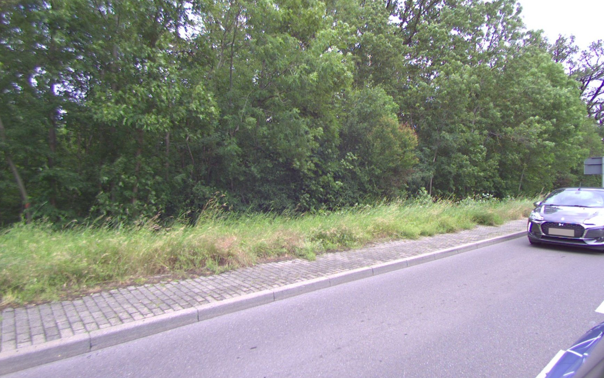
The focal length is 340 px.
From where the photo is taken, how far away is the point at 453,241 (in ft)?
27.0

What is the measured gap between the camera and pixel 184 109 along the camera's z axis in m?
9.19

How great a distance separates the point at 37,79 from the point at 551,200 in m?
13.3

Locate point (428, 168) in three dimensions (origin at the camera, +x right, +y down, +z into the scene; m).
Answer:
(7.98, -1.24, 21.66)

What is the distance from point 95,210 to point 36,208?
155 cm

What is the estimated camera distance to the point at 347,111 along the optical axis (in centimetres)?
1519

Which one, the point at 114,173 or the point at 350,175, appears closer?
the point at 114,173

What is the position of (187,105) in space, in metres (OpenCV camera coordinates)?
(-3.20, -2.25, 9.59)

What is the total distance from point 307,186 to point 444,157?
10851mm

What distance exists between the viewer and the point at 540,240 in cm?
849

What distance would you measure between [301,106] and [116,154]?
6502 mm

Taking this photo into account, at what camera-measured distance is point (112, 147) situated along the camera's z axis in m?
10.9

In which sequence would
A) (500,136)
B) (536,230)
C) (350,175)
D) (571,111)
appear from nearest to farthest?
(536,230)
(350,175)
(500,136)
(571,111)

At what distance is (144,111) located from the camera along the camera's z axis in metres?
9.63

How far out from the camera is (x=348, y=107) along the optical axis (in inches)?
615

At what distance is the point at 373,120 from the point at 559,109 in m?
16.4

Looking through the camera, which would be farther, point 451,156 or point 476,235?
point 451,156

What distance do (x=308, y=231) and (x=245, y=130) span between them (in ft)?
21.8

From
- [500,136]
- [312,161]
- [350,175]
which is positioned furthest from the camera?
[500,136]

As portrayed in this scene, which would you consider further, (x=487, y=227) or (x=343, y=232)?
(x=487, y=227)

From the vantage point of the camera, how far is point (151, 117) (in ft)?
28.2

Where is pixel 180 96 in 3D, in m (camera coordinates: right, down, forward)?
(-3.36, -2.46, 9.48)

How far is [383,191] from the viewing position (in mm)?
15941
